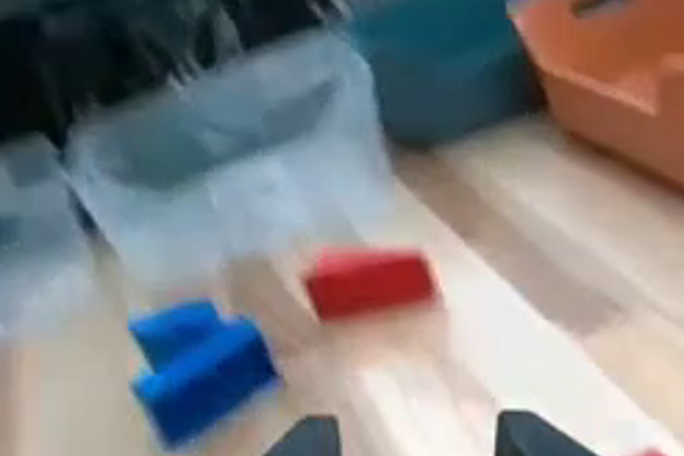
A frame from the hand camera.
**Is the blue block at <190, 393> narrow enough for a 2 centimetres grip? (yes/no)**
No.

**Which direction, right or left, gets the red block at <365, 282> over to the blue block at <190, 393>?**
Left.

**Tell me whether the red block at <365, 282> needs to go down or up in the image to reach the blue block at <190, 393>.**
Down.

